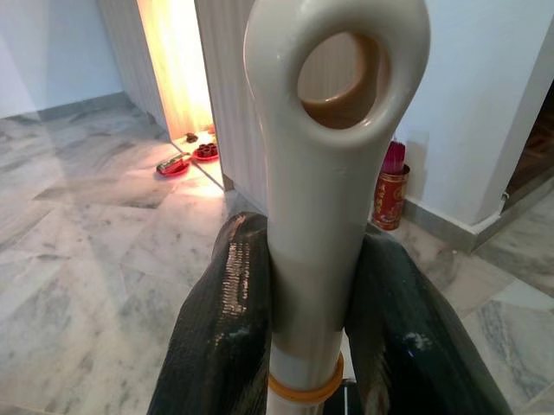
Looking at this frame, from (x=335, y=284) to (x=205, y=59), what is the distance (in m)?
1.184

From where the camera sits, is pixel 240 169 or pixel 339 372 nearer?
pixel 339 372

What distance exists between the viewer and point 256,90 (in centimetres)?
5.9

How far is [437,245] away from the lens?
1121mm

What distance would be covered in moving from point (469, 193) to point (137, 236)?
3.493 ft

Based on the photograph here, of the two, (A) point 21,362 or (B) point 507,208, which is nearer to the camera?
(A) point 21,362

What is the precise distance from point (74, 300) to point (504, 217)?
132.2cm

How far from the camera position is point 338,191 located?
63mm

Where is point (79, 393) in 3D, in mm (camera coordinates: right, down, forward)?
(-455, 424, 791)

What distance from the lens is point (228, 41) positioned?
0.966 meters

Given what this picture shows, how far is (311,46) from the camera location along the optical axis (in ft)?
0.184

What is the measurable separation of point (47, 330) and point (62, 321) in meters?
0.039

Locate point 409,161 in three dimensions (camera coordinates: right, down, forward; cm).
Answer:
(41.3, -14.4, 113.9)

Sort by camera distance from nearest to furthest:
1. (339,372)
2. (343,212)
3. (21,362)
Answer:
(343,212) → (339,372) → (21,362)

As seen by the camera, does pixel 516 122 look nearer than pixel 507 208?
Yes

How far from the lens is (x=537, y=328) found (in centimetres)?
86.4

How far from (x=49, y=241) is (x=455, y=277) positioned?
1317 millimetres

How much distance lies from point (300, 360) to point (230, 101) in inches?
42.41

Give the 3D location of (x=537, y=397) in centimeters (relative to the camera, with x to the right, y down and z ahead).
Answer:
(54.1, 40.6, 74.9)

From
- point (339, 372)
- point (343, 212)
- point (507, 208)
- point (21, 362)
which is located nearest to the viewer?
point (343, 212)

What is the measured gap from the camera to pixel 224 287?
0.061 meters

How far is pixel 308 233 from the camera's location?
0.067m

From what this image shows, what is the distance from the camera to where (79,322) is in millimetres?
931
